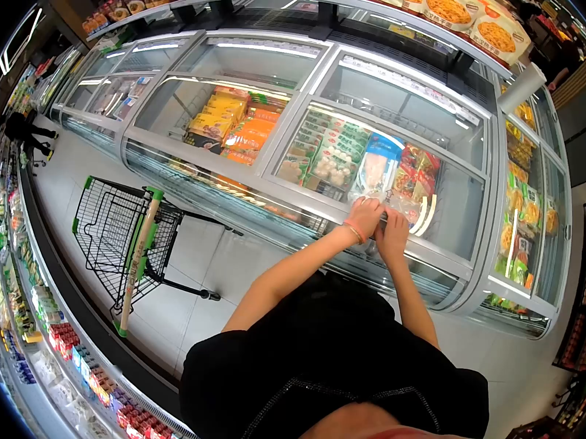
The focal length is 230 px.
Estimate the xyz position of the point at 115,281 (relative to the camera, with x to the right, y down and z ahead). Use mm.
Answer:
(-832, 287, 777)

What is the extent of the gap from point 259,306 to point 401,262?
0.333 m

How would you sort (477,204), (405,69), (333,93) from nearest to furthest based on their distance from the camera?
(477,204) < (405,69) < (333,93)

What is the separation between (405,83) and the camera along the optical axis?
0.690 meters

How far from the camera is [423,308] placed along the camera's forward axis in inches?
15.79

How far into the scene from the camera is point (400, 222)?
50.1 centimetres

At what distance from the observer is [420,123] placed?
2.822 ft

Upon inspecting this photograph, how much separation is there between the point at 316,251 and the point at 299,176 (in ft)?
2.012

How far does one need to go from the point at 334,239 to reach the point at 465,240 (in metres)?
0.482

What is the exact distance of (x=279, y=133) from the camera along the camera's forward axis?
64.2cm

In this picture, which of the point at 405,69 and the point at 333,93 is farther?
the point at 333,93

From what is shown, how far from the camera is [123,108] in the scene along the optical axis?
1.084 metres

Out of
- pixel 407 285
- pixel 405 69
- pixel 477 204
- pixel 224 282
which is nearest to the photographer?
pixel 407 285

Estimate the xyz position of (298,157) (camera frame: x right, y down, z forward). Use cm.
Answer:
(2.2, -29.1, 102.5)

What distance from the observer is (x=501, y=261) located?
721 millimetres

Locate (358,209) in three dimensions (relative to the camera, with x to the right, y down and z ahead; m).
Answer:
(0.149, -0.022, 0.501)

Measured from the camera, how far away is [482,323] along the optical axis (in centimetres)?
66.3

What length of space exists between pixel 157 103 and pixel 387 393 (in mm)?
1201

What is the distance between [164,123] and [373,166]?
3.338ft

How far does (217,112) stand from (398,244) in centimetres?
109.4

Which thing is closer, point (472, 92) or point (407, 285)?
point (407, 285)

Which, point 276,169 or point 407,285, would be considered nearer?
point 407,285

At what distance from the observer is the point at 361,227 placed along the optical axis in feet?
1.576
